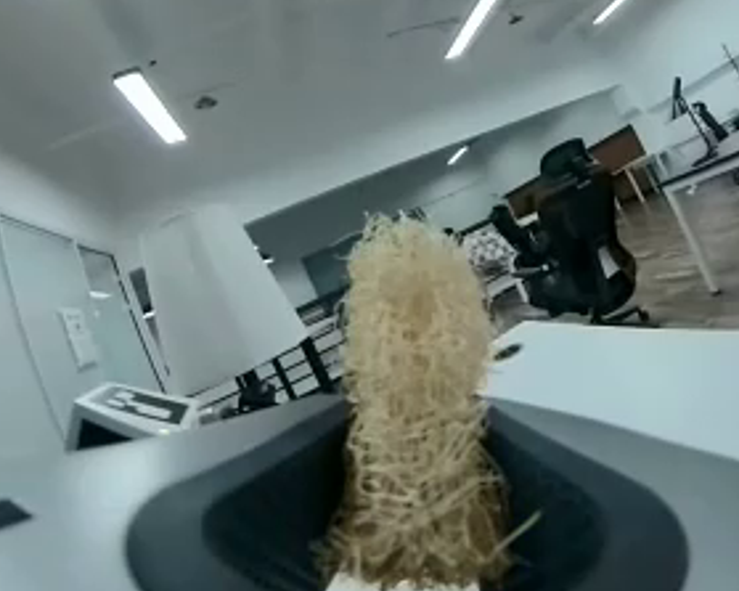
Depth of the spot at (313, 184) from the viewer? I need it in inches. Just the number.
191.3
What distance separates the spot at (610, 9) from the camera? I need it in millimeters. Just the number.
3904
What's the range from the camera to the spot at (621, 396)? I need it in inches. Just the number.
16.0
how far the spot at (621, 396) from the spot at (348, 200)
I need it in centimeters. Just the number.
527.6
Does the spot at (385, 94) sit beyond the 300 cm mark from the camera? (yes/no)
Yes.
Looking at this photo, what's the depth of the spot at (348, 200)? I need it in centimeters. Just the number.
544.9
